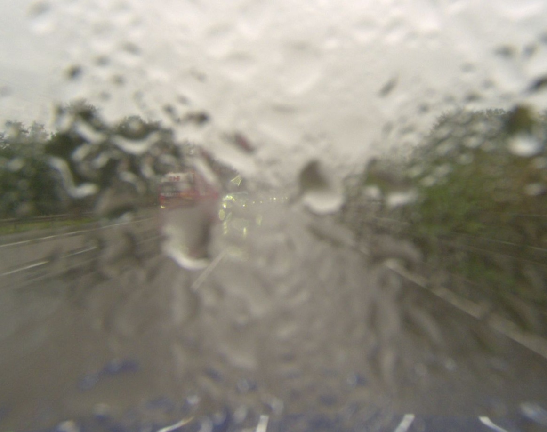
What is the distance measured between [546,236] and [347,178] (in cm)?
358

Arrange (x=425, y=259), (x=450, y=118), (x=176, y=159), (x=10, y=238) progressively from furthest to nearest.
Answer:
(x=450, y=118) → (x=176, y=159) → (x=10, y=238) → (x=425, y=259)

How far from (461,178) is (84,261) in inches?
374

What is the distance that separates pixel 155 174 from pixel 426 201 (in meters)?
56.6

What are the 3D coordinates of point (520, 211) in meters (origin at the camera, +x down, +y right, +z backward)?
(-0.09, 3.86, -6.80)

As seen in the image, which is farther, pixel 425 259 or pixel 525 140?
pixel 525 140

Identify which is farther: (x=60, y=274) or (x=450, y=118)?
(x=450, y=118)

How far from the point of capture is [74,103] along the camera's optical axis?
51.3 meters

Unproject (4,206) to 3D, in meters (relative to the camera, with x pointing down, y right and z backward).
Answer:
(-1.06, -27.84, -43.58)

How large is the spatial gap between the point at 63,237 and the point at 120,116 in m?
55.0

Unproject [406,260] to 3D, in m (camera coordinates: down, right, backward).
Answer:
(0.99, 3.00, -9.84)

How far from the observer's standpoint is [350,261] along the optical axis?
1044 cm

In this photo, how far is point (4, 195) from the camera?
43.3 m

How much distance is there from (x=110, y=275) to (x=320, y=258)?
500 cm

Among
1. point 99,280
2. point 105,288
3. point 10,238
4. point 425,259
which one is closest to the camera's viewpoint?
point 105,288

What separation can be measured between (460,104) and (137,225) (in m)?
71.8

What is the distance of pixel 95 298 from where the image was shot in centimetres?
721

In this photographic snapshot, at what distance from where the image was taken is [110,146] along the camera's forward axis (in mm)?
63436

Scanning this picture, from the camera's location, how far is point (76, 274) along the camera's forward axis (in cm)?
958

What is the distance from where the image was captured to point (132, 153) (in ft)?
220

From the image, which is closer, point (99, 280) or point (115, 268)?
point (99, 280)

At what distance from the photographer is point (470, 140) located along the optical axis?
225 ft

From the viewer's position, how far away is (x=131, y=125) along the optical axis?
64813 millimetres
